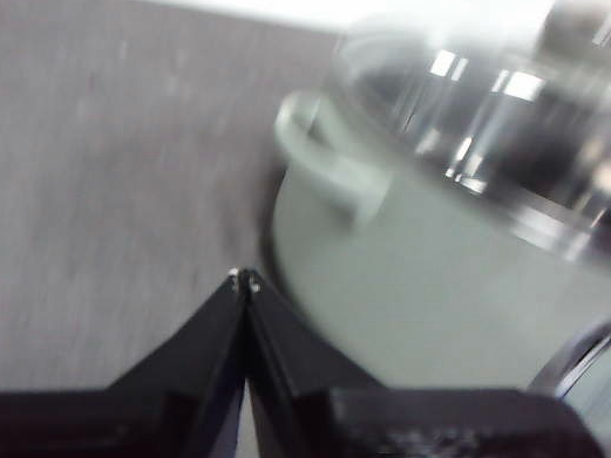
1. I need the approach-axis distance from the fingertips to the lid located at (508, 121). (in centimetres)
~24.4 centimetres
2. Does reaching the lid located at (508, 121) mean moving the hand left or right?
Right
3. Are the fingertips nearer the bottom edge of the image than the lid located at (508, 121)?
Yes
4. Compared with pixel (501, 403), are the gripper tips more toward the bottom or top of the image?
Top
